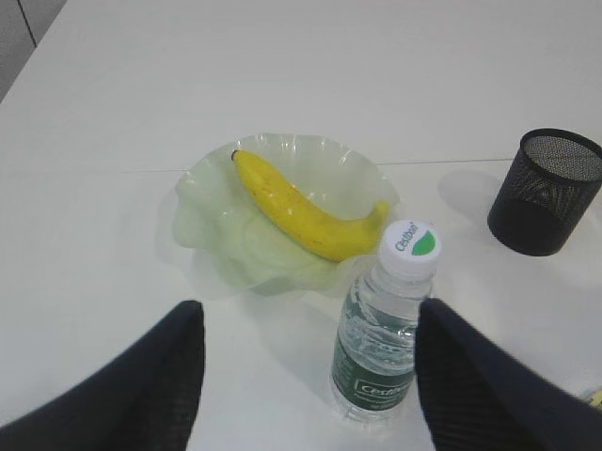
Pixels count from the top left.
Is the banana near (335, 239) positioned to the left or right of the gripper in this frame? Right
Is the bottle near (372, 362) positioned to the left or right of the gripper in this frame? Right
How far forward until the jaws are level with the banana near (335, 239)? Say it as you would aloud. Eleven inches
